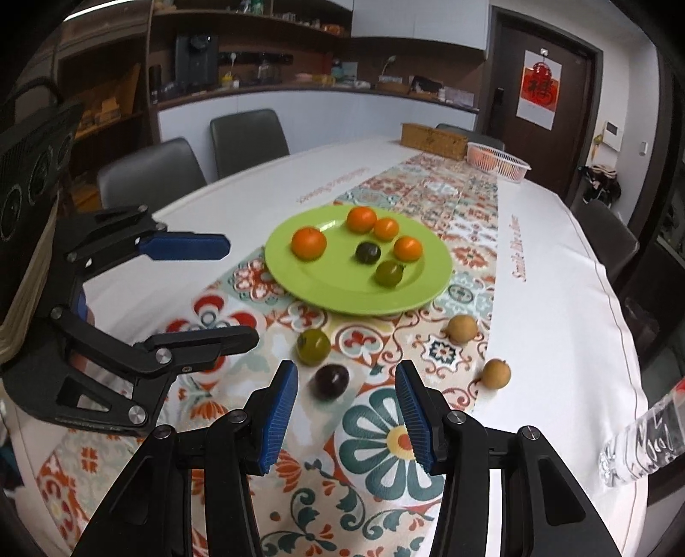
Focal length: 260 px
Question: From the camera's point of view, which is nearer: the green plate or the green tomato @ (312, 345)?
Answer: green tomato

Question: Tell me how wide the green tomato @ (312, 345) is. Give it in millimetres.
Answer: 27

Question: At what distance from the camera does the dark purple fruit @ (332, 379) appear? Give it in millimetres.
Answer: 178

